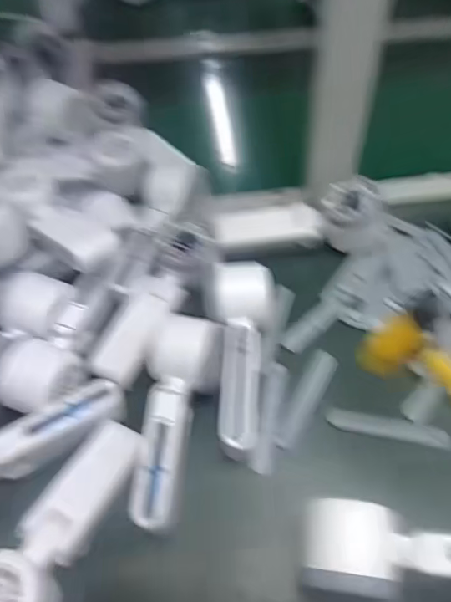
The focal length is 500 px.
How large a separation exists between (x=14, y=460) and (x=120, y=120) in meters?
0.400

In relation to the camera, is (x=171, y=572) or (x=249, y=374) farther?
(x=249, y=374)

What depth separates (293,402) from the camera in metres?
0.416

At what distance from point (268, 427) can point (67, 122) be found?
41.4cm

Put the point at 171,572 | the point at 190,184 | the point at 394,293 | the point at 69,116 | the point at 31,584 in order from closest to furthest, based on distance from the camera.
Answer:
the point at 31,584, the point at 171,572, the point at 394,293, the point at 190,184, the point at 69,116

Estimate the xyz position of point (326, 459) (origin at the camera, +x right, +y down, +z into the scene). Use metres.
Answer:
(0.082, 0.128, 0.399)

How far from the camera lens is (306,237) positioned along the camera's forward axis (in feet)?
1.623

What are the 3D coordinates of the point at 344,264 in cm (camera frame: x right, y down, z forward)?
(11.9, -3.6, 50.2)

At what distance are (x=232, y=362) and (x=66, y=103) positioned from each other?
377mm

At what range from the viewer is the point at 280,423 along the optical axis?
1.337 feet

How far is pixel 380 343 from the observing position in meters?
0.324

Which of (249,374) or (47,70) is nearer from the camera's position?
(249,374)

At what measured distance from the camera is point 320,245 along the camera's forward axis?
49.9 cm

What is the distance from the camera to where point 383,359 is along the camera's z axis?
0.324 metres

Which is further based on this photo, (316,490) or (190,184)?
(190,184)

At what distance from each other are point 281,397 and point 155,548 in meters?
0.151

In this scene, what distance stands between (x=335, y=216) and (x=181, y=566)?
0.329 m

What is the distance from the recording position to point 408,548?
0.981 feet

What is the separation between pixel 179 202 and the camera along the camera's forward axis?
20.10 inches

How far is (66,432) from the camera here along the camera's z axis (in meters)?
0.383

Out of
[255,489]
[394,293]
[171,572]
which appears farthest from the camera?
[394,293]

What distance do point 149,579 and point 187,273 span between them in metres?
0.244

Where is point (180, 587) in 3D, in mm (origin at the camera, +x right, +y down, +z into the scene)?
(-31, 199, 344)
